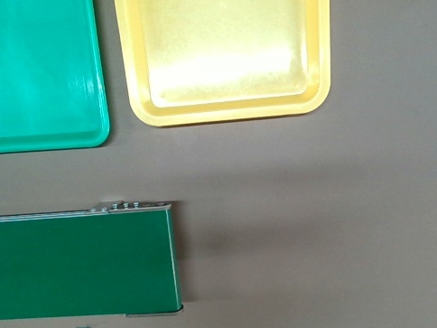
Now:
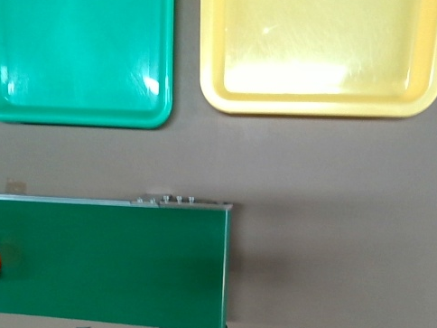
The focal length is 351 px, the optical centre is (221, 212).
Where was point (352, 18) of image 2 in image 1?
[251, 33]
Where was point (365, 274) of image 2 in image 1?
[295, 246]
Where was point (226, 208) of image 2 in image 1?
[165, 208]
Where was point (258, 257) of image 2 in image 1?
[204, 244]
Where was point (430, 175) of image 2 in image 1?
[336, 158]
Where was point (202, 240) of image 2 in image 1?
[150, 237]
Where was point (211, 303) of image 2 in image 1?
[166, 287]
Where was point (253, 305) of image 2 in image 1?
[206, 285]
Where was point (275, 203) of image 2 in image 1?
[212, 197]
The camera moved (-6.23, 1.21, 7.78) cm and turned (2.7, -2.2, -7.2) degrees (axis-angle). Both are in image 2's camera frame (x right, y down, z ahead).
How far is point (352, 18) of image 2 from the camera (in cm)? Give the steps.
Match in image 1: (251, 33)
Lens distortion: small
Corrected for the turn = (251, 33) rotated by (-2.7, 2.2, 7.2) degrees = (285, 58)
Disparity in x = 285 - 352 = -67 px
Pixels from centre = 285 - 221 = 64 px
Depth = (focal length * move right - pixels from centre * move ahead) / disparity = (351 * (-6.23) - 64 * 7.78) / (-67) = (-2186.73 - 497.92) / (-67) = -2684.65 / (-67) = 40.1 cm
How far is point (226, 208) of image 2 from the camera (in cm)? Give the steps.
Match in image 1: (165, 208)
Lens distortion: small
Corrected for the turn = (165, 208) rotated by (-2.7, 2.2, 7.2) degrees = (179, 218)
Disparity in x = 179 - 226 = -47 px
Pixels from centre = 179 - 221 = -42 px
Depth = (focal length * move right - pixels from centre * move ahead) / disparity = (351 * (-6.23) - (-42) * 7.78) / (-47) = (-2186.73 - (-326.76)) / (-47) = -1859.97 / (-47) = 39.6 cm
